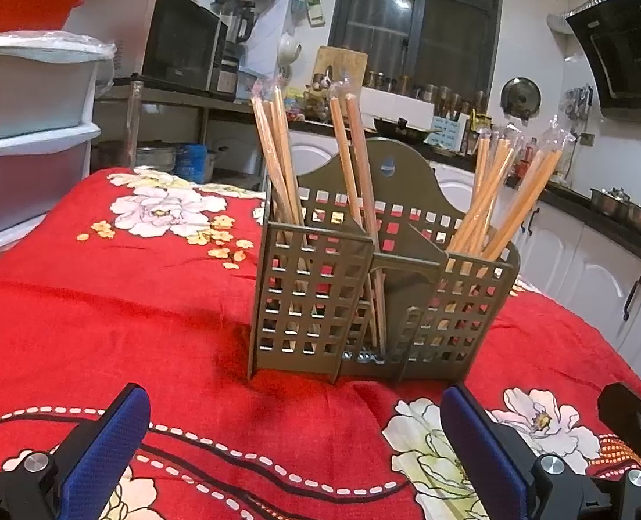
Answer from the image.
3D dist the spot at pixel <318, 89> to the spot at pixel <72, 255>	194.1 cm.
line length the red flowered tablecloth located at <154, 328> to the spot at pixel <192, 206>	28.1 cm.
can see the olive-grey slotted utensil holder	True.
